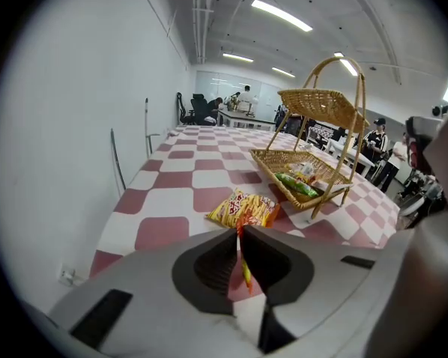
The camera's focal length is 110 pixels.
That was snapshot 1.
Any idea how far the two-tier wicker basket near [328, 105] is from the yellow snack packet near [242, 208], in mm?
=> 211 millimetres.
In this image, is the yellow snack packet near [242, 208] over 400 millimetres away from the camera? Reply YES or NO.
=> NO.
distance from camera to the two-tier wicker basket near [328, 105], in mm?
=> 108 millimetres.
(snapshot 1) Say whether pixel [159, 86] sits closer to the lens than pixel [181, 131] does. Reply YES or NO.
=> NO.
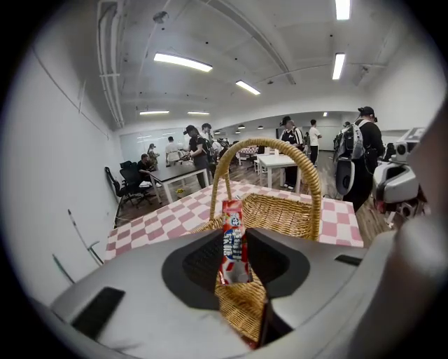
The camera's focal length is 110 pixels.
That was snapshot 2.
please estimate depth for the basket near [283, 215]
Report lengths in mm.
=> 195 millimetres.
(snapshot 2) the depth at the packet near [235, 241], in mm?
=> 100 millimetres.
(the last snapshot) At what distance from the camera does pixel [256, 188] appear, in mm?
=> 757 millimetres.
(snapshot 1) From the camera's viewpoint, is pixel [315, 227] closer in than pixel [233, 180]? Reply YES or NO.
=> YES.
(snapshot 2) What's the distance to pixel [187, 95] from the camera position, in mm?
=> 3990 millimetres.
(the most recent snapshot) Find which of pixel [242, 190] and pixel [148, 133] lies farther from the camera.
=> Pixel [148, 133].
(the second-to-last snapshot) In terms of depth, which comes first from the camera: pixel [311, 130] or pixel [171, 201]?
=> Pixel [171, 201].
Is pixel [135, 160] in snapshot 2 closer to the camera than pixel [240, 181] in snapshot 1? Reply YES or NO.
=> NO.
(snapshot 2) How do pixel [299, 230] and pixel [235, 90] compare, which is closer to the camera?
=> Pixel [299, 230].
